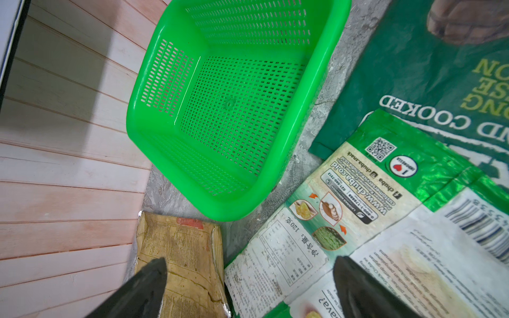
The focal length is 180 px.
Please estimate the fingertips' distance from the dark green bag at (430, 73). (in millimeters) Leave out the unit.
226
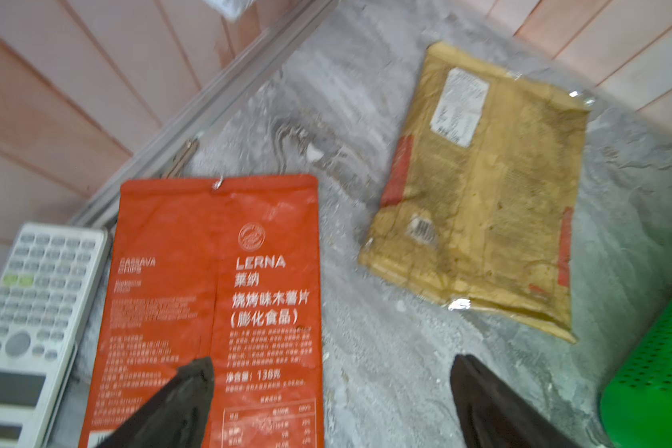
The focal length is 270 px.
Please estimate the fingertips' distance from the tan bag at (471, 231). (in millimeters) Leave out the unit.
228
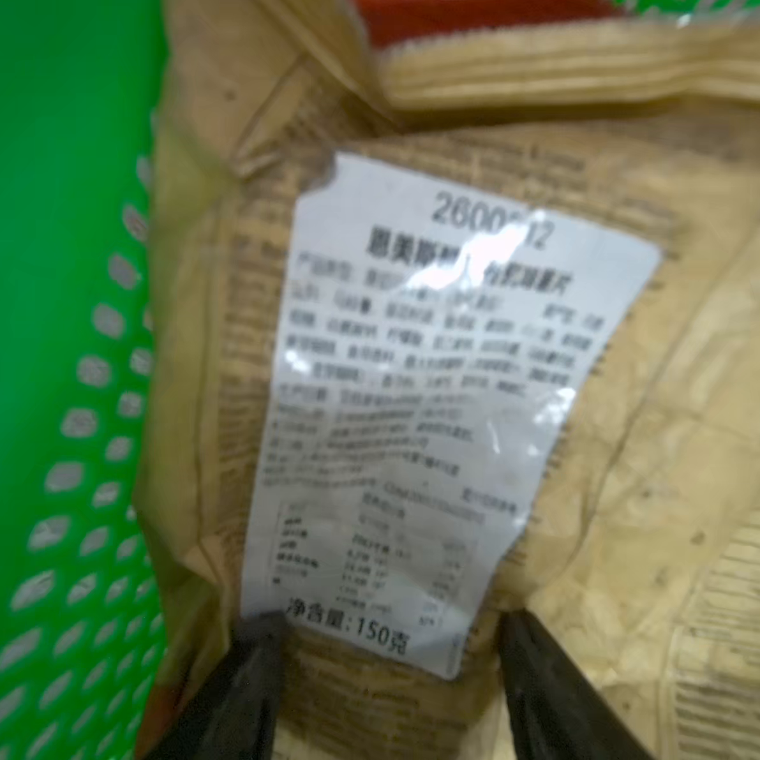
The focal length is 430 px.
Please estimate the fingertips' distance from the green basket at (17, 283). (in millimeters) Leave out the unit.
89
